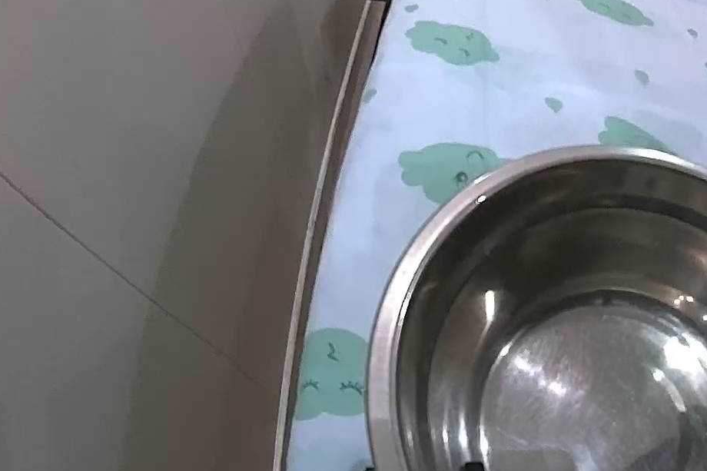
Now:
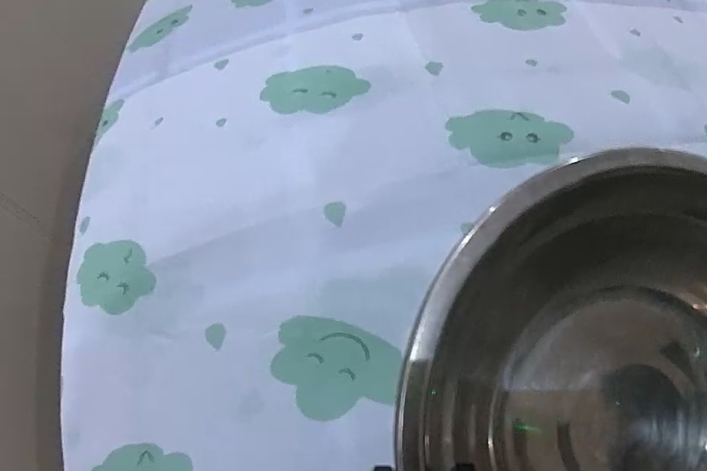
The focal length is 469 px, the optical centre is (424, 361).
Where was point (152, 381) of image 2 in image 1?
[492, 111]
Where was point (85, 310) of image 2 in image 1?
[418, 54]
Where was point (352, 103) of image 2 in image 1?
[642, 27]
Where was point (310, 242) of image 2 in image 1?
[625, 84]
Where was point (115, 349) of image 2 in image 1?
[452, 84]
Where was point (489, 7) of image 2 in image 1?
out of view
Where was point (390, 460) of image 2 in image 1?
hidden
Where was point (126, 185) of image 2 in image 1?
[459, 0]
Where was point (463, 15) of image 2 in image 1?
[705, 13]
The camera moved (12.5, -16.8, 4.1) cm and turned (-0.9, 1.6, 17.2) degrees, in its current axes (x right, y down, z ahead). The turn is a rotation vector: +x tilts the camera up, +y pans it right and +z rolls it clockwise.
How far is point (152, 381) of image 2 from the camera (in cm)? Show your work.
Same point in image 1: (492, 111)
Lens distortion: too large to triangulate
Depth by eye: about 20.9 cm
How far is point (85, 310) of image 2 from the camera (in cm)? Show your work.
Same point in image 1: (418, 54)
Lens distortion: too large to triangulate
Depth by eye: about 22.1 cm
